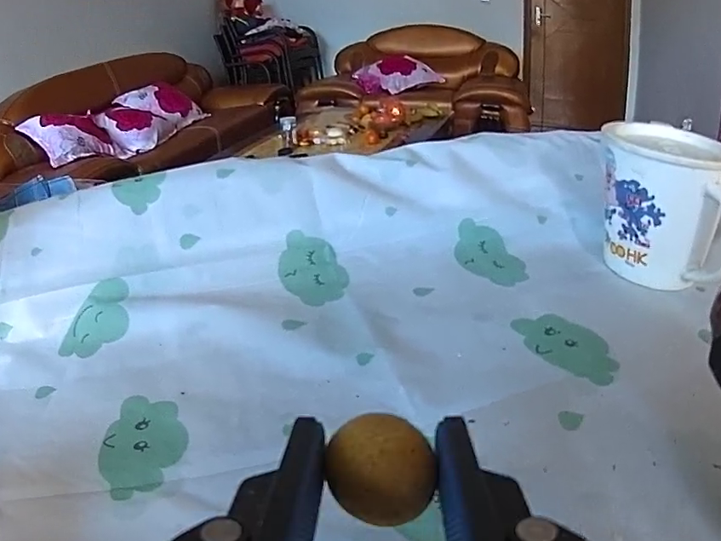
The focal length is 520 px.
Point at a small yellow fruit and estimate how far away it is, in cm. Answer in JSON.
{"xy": [381, 463], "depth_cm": 10.6}
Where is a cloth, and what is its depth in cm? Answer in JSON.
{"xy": [197, 308], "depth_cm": 30.3}
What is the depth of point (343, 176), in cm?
37.1
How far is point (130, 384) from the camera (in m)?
0.252
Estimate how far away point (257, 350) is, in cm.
27.1
